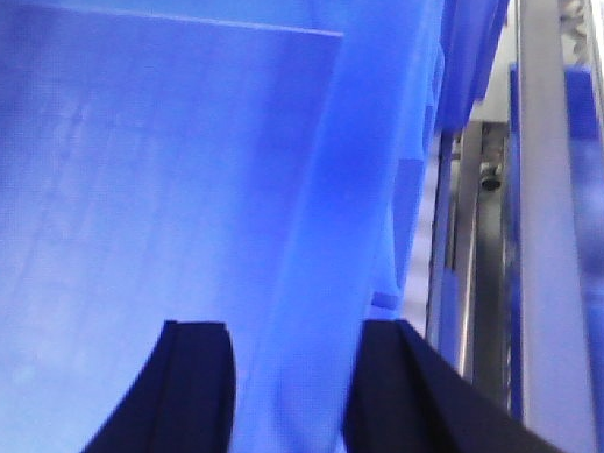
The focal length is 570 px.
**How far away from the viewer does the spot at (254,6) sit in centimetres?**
28.2 cm

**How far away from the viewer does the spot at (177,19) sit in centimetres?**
30.5 cm

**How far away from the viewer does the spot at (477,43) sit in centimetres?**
35.1 cm

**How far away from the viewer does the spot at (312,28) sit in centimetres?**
31.1 cm

